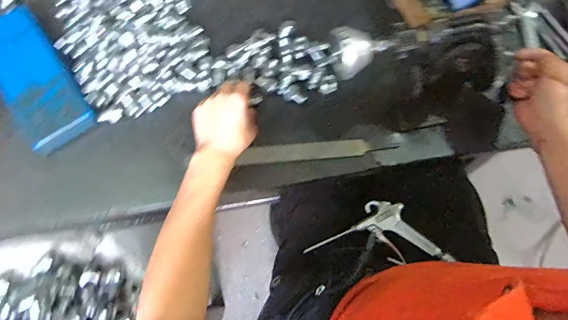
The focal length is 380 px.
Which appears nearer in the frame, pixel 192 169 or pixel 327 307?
pixel 192 169

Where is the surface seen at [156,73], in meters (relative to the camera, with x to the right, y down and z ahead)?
(-0.192, -0.131, 0.571)

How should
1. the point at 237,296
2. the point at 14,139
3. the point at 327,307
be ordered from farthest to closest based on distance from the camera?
1. the point at 237,296
2. the point at 14,139
3. the point at 327,307

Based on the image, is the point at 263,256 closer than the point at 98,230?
No

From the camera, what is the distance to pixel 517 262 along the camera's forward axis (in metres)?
1.084

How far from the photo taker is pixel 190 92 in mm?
567

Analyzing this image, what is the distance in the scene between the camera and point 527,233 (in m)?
1.085

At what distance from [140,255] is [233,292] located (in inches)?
21.06

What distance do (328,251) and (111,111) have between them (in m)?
0.385

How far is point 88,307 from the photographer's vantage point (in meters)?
0.496

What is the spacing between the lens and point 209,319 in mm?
968

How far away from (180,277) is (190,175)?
0.117m

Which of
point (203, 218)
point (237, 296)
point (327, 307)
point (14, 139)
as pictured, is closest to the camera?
point (203, 218)

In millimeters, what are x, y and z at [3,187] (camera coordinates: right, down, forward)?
(-403, 39, 547)

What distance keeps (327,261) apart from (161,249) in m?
0.274

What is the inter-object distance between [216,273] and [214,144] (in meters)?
0.669

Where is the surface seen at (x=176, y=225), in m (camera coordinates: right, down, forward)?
(-0.114, 0.069, 0.403)

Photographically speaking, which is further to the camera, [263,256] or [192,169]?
[263,256]

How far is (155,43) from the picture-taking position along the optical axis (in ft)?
1.882

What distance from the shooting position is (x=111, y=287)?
520 mm

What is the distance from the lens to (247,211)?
1.082 m

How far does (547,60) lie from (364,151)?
9.73 inches

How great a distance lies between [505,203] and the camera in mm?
1117
